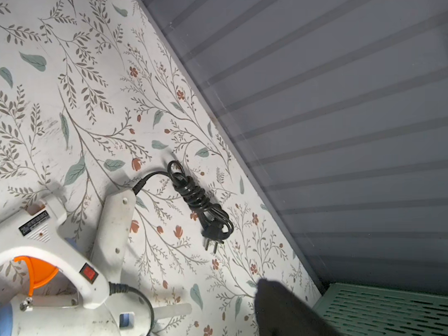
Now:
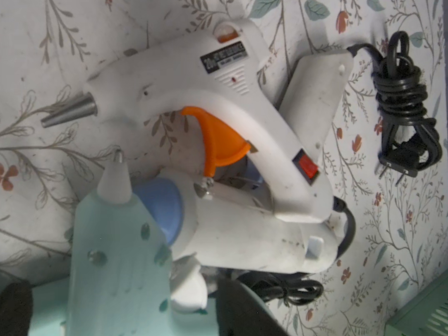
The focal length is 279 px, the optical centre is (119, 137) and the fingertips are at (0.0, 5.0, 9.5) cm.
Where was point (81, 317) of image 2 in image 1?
out of view
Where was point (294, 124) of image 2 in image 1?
[100, 242]
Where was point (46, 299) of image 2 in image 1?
out of view
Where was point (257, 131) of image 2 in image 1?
[56, 260]
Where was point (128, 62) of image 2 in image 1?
out of view
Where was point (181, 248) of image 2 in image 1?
out of view
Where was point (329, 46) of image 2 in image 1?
[131, 180]
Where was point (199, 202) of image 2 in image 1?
[21, 315]
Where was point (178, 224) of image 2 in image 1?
[10, 331]
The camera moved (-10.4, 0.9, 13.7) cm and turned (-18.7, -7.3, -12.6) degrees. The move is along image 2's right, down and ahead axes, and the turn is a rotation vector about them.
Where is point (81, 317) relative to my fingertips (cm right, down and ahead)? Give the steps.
Match in image 1: out of view, so can't triangulate
Depth by eye ≈ 9.7 cm
Right of the camera ≈ -1.3 cm
Down from the camera ≈ 5.9 cm
Offset = (right, down, depth) − fingertips = (-1.3, 5.9, 9.7) − (0.0, 5.0, 9.5) = (-1.3, 0.9, 0.2) cm
Is that point where the fingertips would close? yes
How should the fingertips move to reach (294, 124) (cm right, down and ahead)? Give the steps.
Match in image 1: (100, 242)
Lens distortion: small
Corrected for the turn = (100, 242) rotated by (18.7, 7.3, 12.6) degrees = (124, 144)
Parallax in x = 124 − 294 = -170 px
Pixels from centre = 124 − 119 = 5 px
Depth = (focal length × move right − pixels from centre × move ahead) ÷ parallax = (279 × (-10.4) − 5 × 13.7) ÷ (-170) = (-2901.6 − 68.5) ÷ (-170) = -2970.1 ÷ (-170) = 17.5 cm
Right of the camera = (x − centre x) × depth ÷ focal length = (294 − 119) × 17.5 ÷ 279 = 11.0 cm
Down from the camera = (y − centre y) × depth ÷ focal length = (124 − 137) × 17.5 ÷ 279 = -0.8 cm
Offset = (right, down, depth) − fingertips = (11.0, -0.8, 17.5) − (0.0, 5.0, 9.5) = (11.0, -5.8, 8.0) cm
Is that point where the fingertips would close? no
